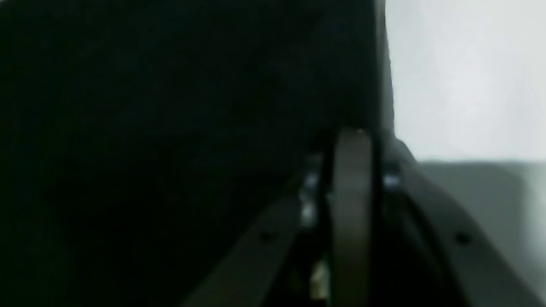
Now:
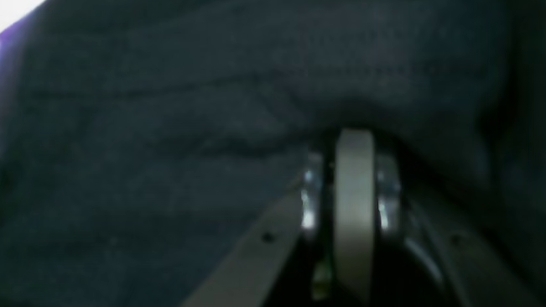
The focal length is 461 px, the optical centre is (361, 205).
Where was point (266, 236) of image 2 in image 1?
on the gripper
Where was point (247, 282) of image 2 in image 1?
on the gripper
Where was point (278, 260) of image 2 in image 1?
on the gripper
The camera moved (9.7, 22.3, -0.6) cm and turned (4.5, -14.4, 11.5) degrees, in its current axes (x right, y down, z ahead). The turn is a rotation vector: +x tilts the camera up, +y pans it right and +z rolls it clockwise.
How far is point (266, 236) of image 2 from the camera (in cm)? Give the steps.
Same point in image 1: it moves with the camera, so can't triangulate
Depth ≈ 8.7 cm
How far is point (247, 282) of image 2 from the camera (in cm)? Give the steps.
Same point in image 1: it moves with the camera, so can't triangulate
Depth ≈ 7.4 cm
